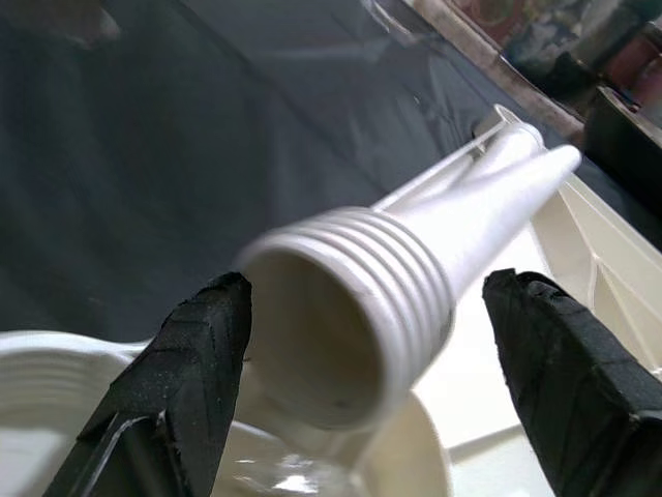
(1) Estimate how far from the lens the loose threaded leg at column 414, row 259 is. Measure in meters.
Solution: Approximately 0.101 meters.
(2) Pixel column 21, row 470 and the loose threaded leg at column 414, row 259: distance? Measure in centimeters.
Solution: Approximately 10.3 centimeters.
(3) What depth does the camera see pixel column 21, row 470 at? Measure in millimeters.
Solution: Approximately 94 millimeters.
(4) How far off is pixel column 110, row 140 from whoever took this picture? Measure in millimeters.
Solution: Approximately 178 millimeters.
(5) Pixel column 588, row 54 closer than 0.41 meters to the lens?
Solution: No.
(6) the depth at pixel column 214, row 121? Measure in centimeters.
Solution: Approximately 22.9 centimeters.
